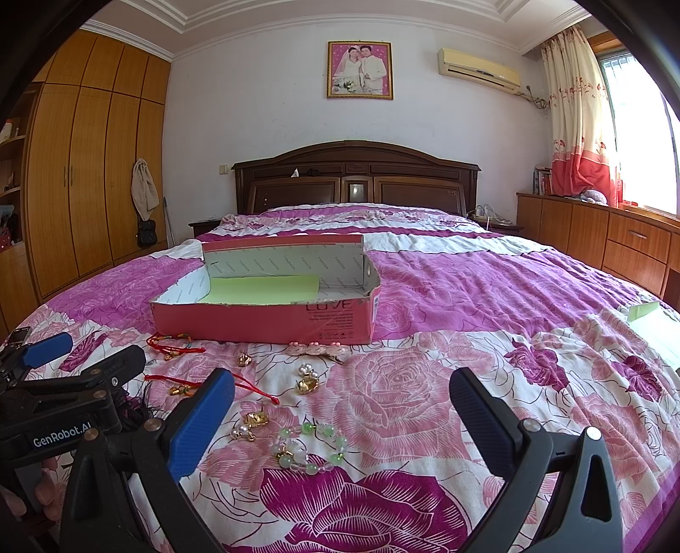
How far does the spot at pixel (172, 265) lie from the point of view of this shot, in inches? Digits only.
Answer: 23.0
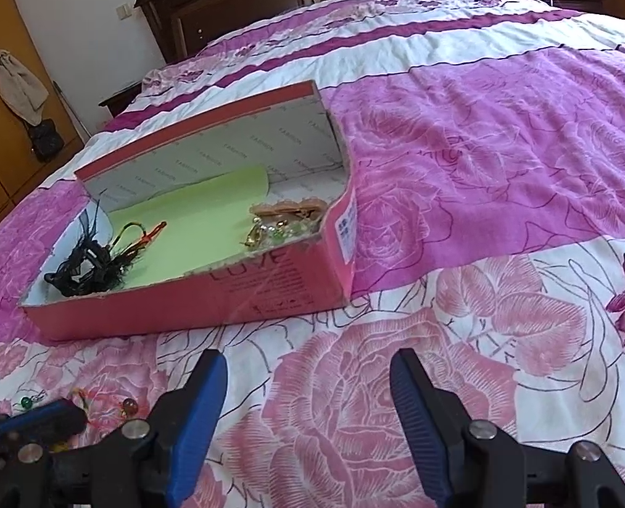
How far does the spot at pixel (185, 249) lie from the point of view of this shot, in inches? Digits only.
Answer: 11.9
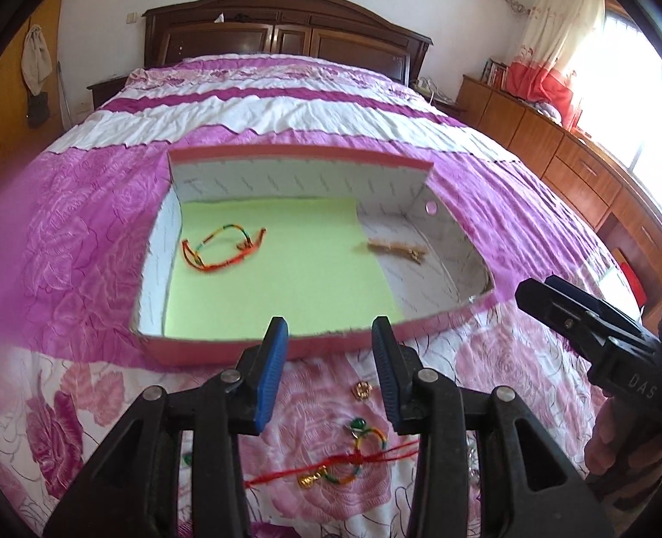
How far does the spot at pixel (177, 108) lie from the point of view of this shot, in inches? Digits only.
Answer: 19.1
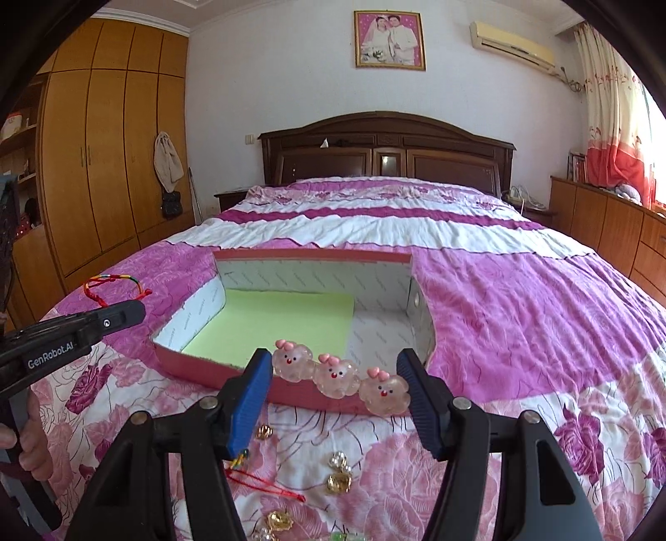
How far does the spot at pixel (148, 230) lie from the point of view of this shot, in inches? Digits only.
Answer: 66.5
